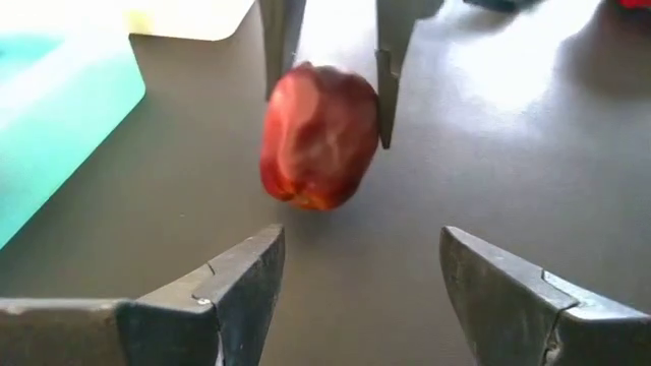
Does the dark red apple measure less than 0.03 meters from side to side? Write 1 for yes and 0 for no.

0

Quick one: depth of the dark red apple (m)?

Looking through the camera, the dark red apple is about 0.149 meters away.

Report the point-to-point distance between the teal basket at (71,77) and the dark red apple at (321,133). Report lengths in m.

A string stretched from the teal basket at (71,77) to the dark red apple at (321,133) would measure 0.164 meters.

